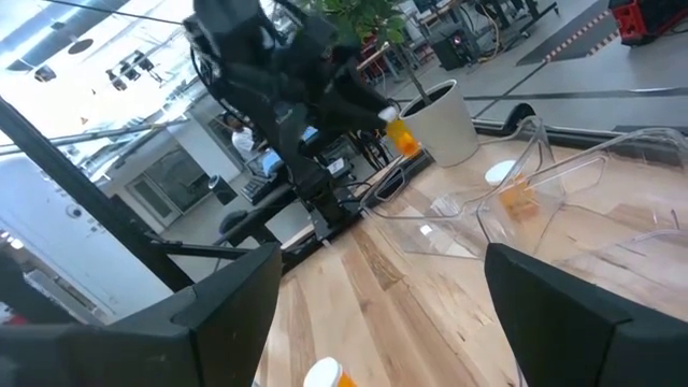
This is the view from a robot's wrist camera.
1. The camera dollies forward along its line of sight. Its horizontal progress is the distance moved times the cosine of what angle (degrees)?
18
